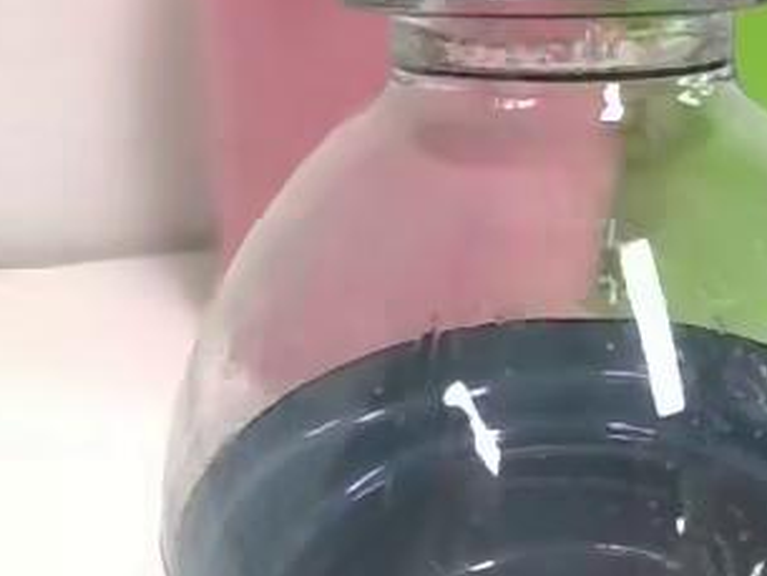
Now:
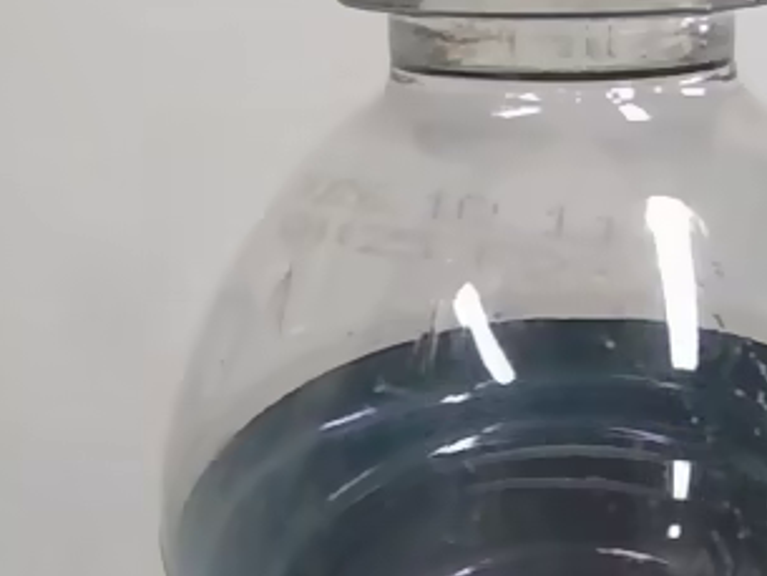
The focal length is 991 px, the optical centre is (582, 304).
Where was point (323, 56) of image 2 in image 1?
out of view
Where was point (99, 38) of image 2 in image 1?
out of view
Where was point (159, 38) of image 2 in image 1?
out of view
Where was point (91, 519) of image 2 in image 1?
out of view
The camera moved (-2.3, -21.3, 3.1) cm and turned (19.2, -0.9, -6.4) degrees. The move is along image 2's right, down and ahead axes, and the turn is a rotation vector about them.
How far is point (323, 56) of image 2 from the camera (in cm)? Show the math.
Same point in image 1: out of view, so can't triangulate
Estimated depth ~ 35.4 cm
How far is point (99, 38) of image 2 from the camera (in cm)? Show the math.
Same point in image 1: out of view, so can't triangulate
Estimated depth ~ 33.0 cm
